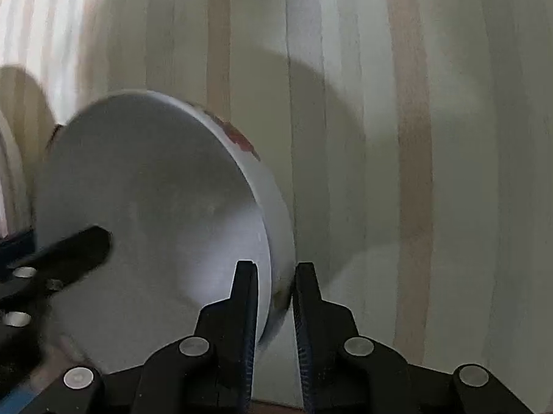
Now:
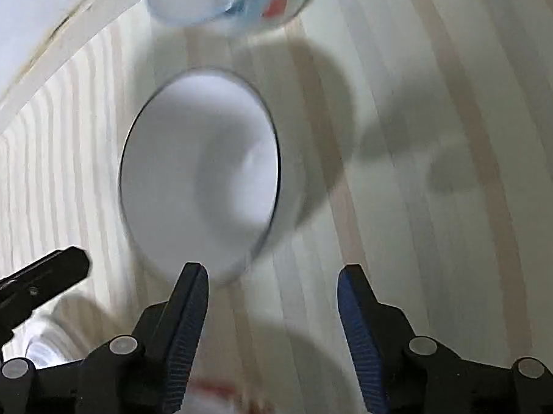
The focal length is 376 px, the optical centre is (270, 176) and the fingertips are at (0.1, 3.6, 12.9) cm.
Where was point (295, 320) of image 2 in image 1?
[300, 52]
